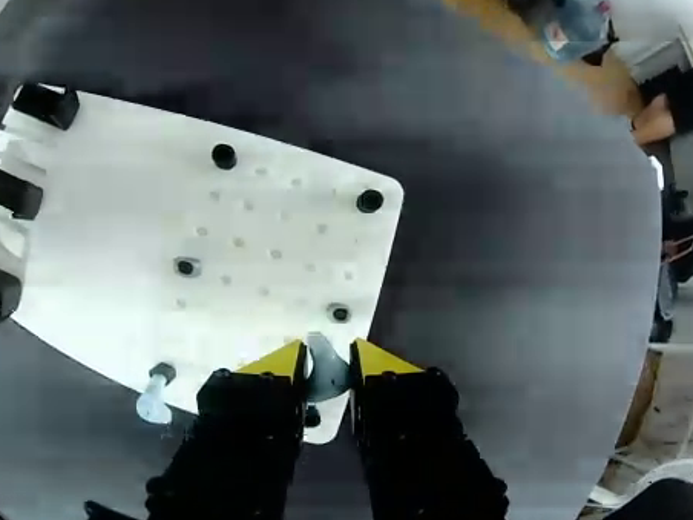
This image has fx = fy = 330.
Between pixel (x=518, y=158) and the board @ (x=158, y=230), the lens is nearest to the board @ (x=158, y=230).
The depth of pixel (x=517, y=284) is 8 inches.
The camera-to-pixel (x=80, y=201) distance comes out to 6 inches.
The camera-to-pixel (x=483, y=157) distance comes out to 8 inches.
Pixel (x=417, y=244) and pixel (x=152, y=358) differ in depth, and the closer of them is pixel (x=152, y=358).
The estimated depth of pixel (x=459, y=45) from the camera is 8 inches.
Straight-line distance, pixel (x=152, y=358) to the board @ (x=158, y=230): 3 inches.
